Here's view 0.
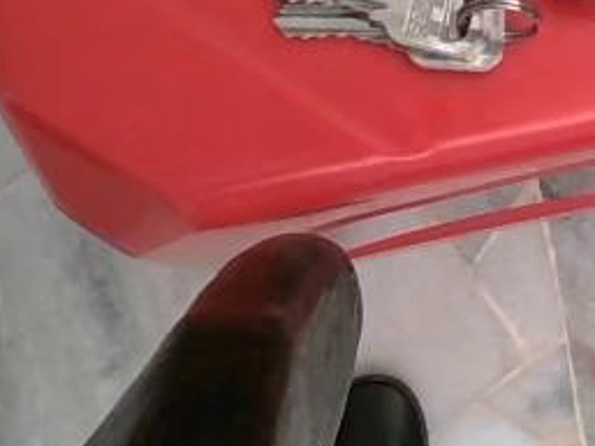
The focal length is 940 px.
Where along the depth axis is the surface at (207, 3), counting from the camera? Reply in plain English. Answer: Approximately 20.4cm.
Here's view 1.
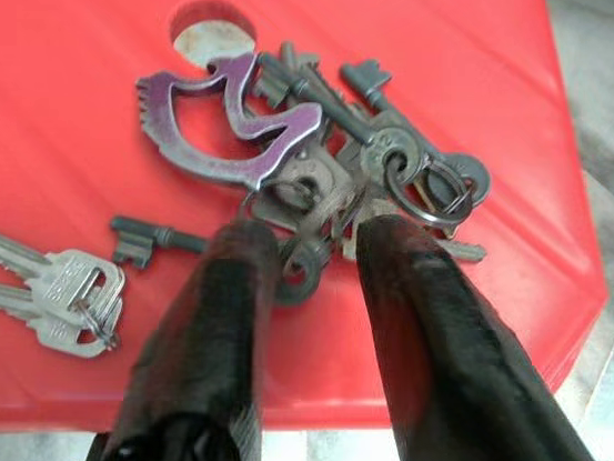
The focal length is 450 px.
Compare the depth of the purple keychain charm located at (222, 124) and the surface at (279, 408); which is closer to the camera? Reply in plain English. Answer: It's the surface at (279, 408).
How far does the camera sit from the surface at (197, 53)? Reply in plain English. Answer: Somewhere near 15.6cm.
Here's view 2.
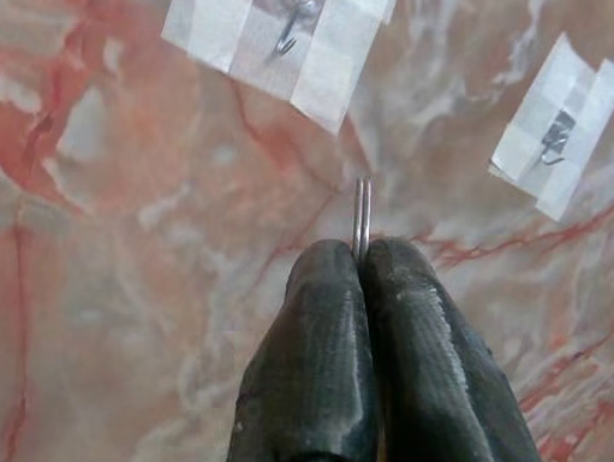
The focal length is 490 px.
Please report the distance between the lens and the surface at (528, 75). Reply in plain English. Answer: Somewhere near 31.4cm.
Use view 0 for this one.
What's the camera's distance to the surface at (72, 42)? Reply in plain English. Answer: It's about 20.8cm away.
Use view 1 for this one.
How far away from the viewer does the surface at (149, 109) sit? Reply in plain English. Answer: Depth: 13.7cm.
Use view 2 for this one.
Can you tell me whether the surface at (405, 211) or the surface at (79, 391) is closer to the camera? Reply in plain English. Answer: The closer one is the surface at (79, 391).
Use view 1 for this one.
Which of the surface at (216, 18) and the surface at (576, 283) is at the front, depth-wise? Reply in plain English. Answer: The surface at (576, 283).
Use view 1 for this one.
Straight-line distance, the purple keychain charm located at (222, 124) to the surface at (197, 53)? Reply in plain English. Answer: 3.3cm or so.
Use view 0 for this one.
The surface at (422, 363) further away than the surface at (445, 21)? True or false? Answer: True.
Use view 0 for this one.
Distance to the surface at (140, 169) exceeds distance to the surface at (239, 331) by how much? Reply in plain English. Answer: I'd say 13.1cm.
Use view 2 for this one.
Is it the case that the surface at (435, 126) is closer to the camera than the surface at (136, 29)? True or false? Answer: False.
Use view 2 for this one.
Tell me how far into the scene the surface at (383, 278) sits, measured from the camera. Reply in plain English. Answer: About 7.7cm from the camera.
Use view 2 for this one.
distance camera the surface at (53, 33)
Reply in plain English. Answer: About 20.1cm.
